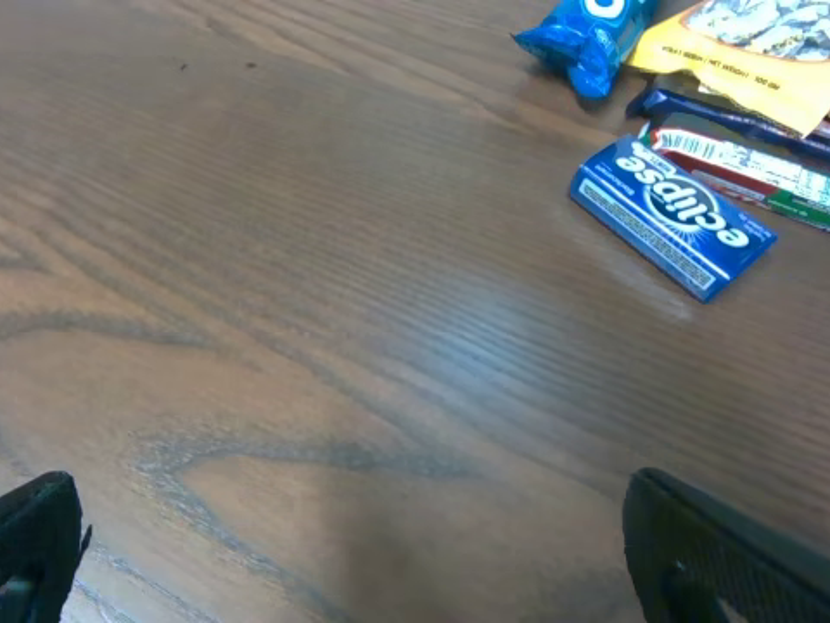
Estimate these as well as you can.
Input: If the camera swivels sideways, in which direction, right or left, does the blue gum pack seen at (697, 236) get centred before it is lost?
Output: right
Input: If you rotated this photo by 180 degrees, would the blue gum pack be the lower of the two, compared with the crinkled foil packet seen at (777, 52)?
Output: no
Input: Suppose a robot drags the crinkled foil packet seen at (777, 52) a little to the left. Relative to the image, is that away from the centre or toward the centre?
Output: toward the centre
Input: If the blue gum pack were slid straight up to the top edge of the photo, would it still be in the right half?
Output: yes
